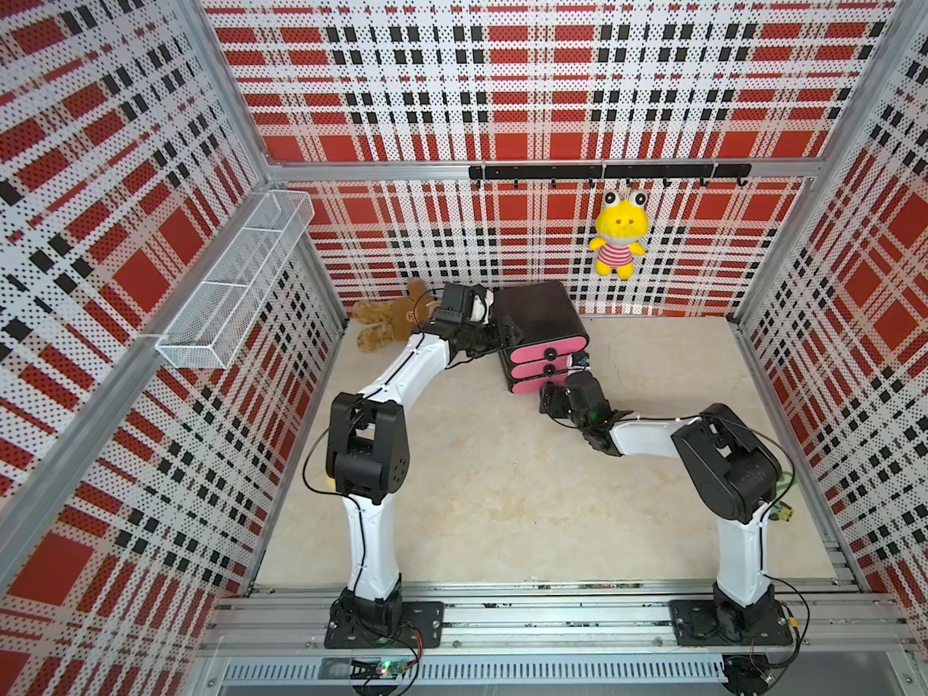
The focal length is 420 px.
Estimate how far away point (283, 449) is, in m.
0.984
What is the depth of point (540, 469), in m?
0.950
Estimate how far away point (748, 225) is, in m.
1.054
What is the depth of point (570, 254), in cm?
113.4
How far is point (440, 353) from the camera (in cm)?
68.3
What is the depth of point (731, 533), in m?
0.577
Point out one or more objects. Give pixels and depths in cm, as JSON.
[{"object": "aluminium mounting rail", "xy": [559, 619], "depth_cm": 76.4}, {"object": "yellow frog plush toy", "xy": [620, 221], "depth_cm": 93.7}, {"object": "white wire mesh basket", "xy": [245, 268], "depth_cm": 80.3}, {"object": "brown teddy bear", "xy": [384, 322], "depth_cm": 114.8}]
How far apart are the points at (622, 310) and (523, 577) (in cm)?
79.3
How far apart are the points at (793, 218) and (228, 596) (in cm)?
144.7
